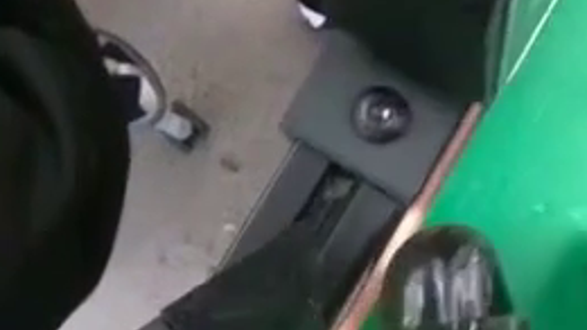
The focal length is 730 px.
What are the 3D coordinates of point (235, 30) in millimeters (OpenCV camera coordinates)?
(-57, -142, 784)

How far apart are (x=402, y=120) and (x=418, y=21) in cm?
3.3

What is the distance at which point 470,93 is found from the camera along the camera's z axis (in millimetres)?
98

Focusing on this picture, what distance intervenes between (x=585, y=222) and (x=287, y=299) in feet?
0.17

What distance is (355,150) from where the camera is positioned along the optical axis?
4.44 inches

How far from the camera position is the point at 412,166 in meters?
0.11

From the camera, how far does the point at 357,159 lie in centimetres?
11.3

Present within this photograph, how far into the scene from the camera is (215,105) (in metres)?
0.77

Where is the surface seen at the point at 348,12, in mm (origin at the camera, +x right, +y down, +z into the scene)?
(7, -19, 89)

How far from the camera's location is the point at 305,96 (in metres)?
0.11

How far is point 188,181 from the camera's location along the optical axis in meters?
0.77

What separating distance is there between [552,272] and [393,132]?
32 mm

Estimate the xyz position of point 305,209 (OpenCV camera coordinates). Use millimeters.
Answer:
(2, 7, 116)

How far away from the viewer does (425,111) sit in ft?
0.37

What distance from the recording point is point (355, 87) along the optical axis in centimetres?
11.3

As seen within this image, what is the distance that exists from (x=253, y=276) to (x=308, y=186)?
2.8 cm
